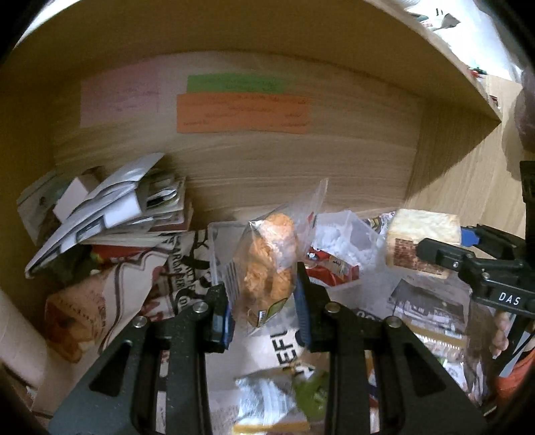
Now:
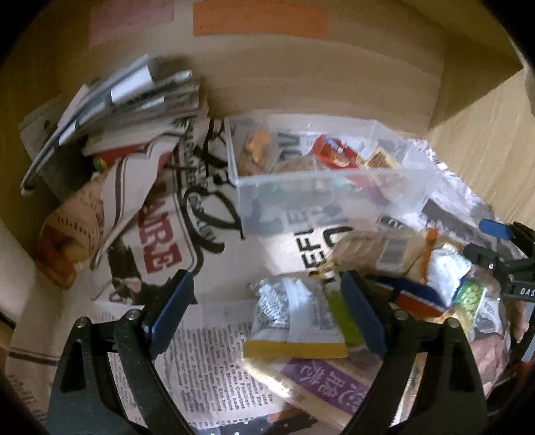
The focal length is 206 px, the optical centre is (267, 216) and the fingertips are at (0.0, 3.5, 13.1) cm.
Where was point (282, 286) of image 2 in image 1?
[259, 387]
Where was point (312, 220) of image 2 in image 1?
[286, 322]
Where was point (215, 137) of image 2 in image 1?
[200, 245]
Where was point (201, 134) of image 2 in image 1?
[187, 245]
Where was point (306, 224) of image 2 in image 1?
[281, 326]
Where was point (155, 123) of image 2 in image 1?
[146, 235]
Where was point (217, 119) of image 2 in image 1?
[201, 230]
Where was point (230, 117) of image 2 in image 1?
[213, 223]
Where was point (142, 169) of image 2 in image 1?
[138, 279]
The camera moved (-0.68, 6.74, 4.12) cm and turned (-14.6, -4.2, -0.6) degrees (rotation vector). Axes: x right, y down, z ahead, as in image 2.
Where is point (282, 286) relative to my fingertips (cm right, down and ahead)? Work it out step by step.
Same point in image 1: (259, 387)
Lens distortion: too large to triangulate
Depth by eye ≈ 12.6 cm
Right of the camera ≈ 1.0 cm
Down from the camera ≈ 4.5 cm
Offset = (right, down, depth) - fingertips = (1.0, 4.5, 12.6) - (0.0, 3.5, 13.1) = (1.0, 1.0, -0.5) cm
Between the fingers? yes
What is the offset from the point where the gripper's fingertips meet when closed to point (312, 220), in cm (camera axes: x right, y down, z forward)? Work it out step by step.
Same point in image 1: (286, 322)
Lens distortion: too large to triangulate
Depth by eye ≈ 20.1 cm
Right of the camera = (x - centre x) · depth / focal length = (312 - 267) · 20.1 / 206 = 4.4 cm
Down from the camera = (y - centre y) · depth / focal length = (220 - 216) · 20.1 / 206 = 0.4 cm
Offset = (right, down, depth) - fingertips = (4.4, 0.4, 20.1) - (0.0, 3.5, 13.1) = (4.4, -3.1, 7.0) cm
Between the fingers? no
